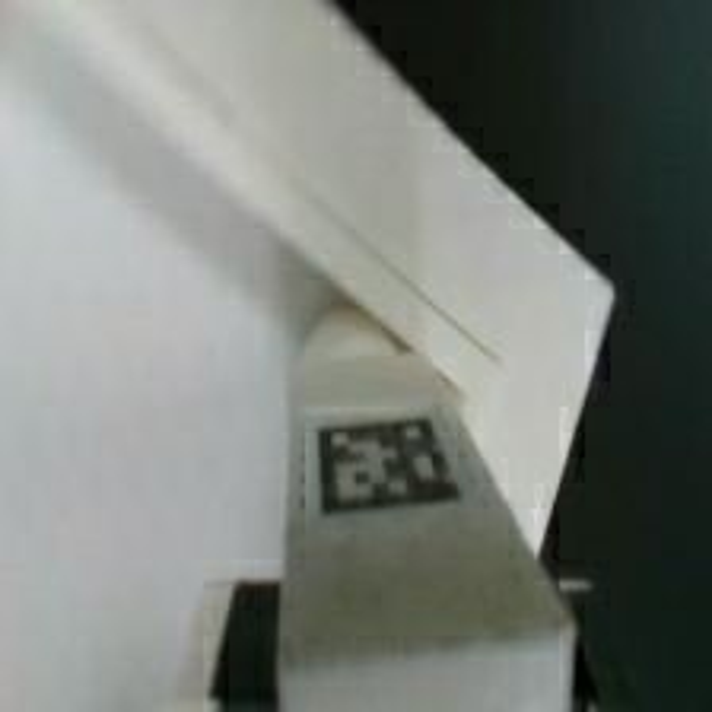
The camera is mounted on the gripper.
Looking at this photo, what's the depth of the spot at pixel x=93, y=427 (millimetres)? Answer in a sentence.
The estimated depth of the spot at pixel x=93, y=427 from the camera is 132 mm.

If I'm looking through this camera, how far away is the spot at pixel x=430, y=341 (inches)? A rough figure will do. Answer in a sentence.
From where the picture was taken, the spot at pixel x=430, y=341 is about 4 in away.

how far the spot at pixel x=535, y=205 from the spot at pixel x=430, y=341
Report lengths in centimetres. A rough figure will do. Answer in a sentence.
distance from the spot at pixel x=535, y=205 to the spot at pixel x=430, y=341 is roughly 5 cm

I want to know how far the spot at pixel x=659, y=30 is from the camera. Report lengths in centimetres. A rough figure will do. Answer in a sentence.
Relative to the camera, the spot at pixel x=659, y=30 sits at a depth of 14 cm.

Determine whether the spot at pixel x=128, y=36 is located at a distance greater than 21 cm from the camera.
No

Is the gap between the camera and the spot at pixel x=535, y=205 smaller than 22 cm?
Yes

